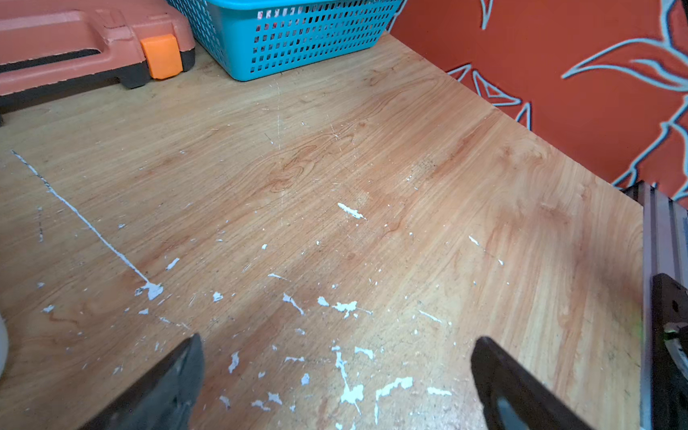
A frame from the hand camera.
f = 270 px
**Question:** If I drew a straight line from the spot at 330,161 to the spot at 139,300, how long would it be?
Options: 11 cm | 20 cm
**Answer:** 20 cm

**Question:** what's the real distance the spot at 483,163 to the spot at 604,75
Options: 17 cm | 46 cm | 28 cm
**Answer:** 28 cm

**Question:** Order the spot at 483,163 and the spot at 295,23 by distance to the camera: which is closest?
Options: the spot at 483,163 | the spot at 295,23
**Answer:** the spot at 295,23

**Question:** Now determine: the spot at 604,75 or the spot at 330,161, which is farther from the camera?
Options: the spot at 604,75 | the spot at 330,161
**Answer:** the spot at 604,75

**Question:** How much distance separates the camera from the spot at 139,300?
Options: 19 cm | 38 cm
**Answer:** 19 cm

**Question:** Estimate depth: the spot at 524,9.
Options: 70 cm | 45 cm
**Answer:** 45 cm

